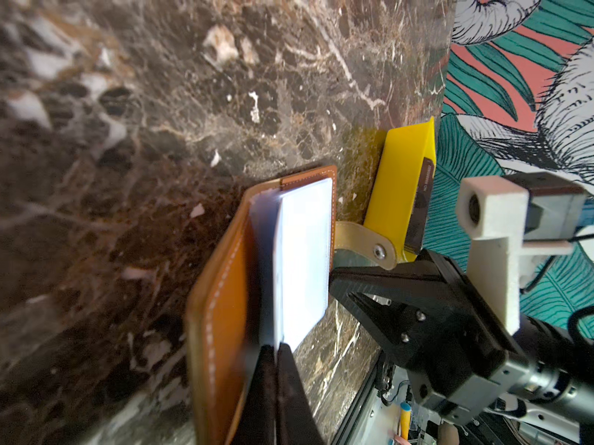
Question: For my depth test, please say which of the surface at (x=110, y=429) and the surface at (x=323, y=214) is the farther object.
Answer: the surface at (x=323, y=214)

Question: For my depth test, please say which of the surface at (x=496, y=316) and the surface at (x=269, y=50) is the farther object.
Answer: the surface at (x=496, y=316)

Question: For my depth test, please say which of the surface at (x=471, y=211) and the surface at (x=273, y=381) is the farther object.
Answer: the surface at (x=471, y=211)

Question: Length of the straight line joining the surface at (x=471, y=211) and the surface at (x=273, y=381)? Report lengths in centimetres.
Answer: 16 cm

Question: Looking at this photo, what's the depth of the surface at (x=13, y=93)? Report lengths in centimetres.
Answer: 5 cm

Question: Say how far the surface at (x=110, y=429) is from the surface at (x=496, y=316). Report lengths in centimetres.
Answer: 21 cm

